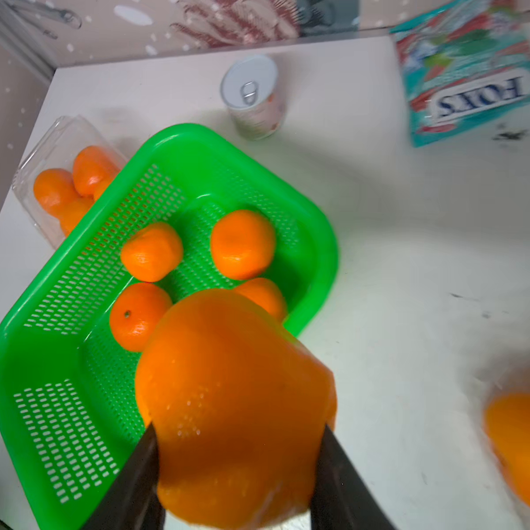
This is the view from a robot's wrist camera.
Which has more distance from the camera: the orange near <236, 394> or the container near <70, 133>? the container
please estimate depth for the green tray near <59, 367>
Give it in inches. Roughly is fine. about 16 in
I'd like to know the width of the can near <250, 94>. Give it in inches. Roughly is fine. about 3 in
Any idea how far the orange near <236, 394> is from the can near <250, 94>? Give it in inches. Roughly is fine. about 15 in
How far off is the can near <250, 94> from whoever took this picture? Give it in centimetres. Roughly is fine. about 37 cm
